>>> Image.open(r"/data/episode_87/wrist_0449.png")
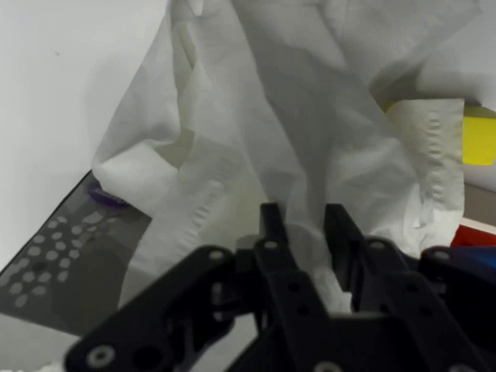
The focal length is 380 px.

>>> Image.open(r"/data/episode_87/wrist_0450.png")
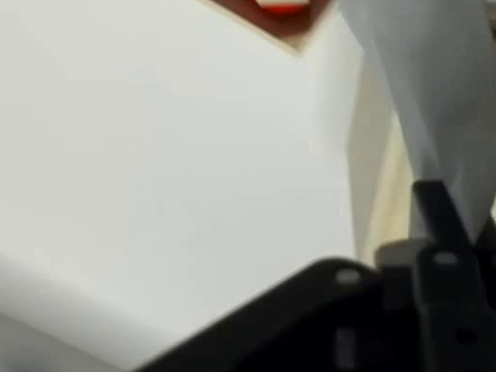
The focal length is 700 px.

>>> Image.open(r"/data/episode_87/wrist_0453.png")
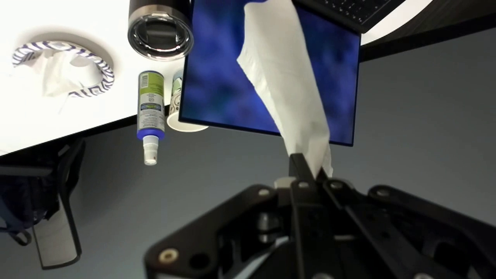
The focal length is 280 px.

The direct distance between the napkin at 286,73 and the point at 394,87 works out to 219.6 cm.
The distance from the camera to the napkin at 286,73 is 17.4 cm.
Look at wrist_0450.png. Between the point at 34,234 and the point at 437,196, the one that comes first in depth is the point at 437,196.
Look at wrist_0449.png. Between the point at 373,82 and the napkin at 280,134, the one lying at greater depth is the point at 373,82.
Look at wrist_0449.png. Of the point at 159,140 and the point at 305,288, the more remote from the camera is the point at 159,140.
